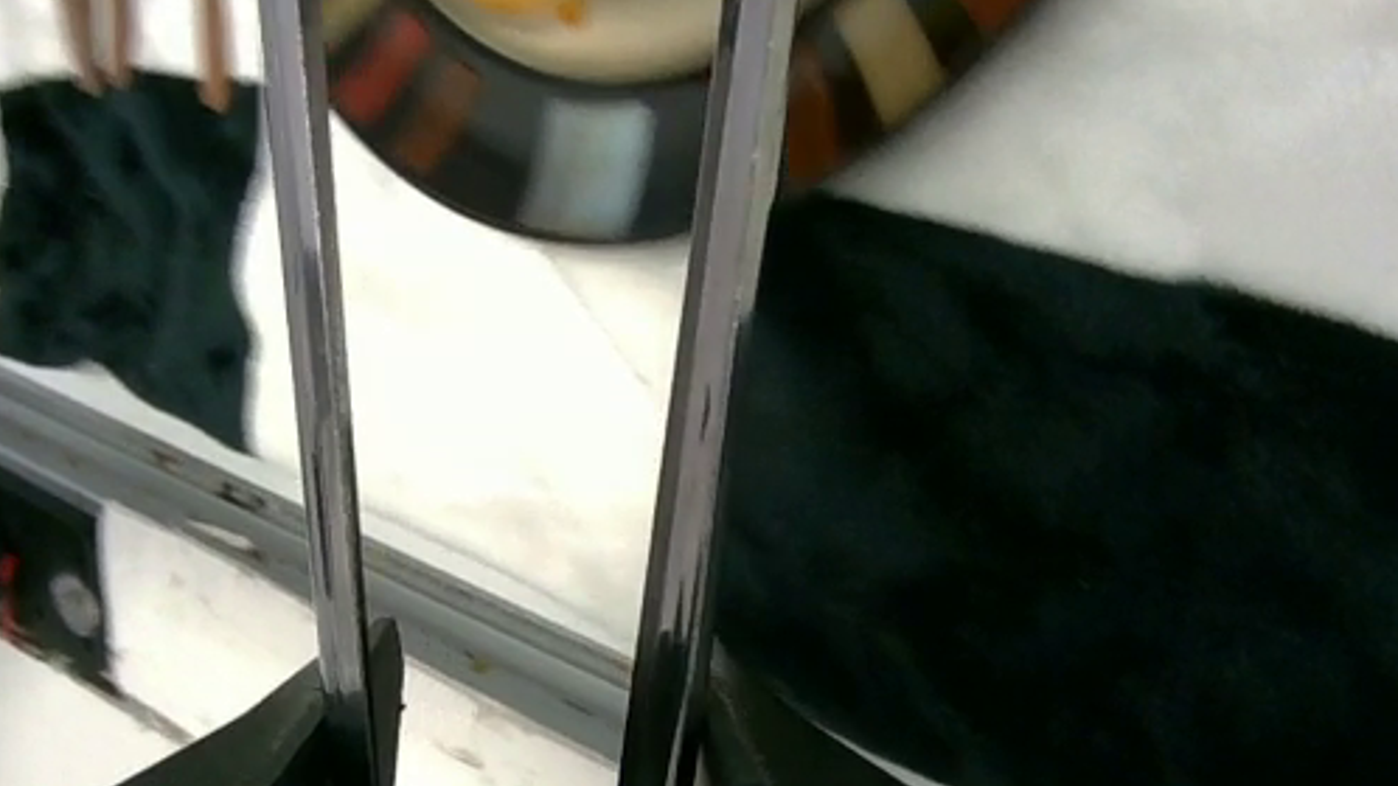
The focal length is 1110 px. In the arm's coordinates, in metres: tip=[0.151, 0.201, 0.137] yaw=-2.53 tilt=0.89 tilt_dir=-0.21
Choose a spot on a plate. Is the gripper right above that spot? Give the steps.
Plate: at (554, 133)
Going straight down, the gripper lands at: (851, 497)
Gap right in the picture ≈ -0.063 m
Gap up in the picture ≈ 0.070 m
Picture right, in the arm's axes = (cos(yaw), sin(yaw)) = (cos(-2.53), sin(-2.53)) = (-0.819, -0.574)
Picture up, in the arm's axes = (-sin(yaw), cos(yaw)) = (0.574, -0.819)
Move = gap right × picture right + gap up × picture up = -0.063 × (-0.819, -0.574) + 0.070 × (0.574, -0.819) = (0.092, -0.021) m
Goal = tip + move = (0.151, 0.201) + (0.092, -0.021) = (0.243, 0.180) m
Distance to move = √(0.092² + (-0.021)²) = 0.094 m
Lined up (within 0.02 m)? 0.094 ≥ 0.02, so no
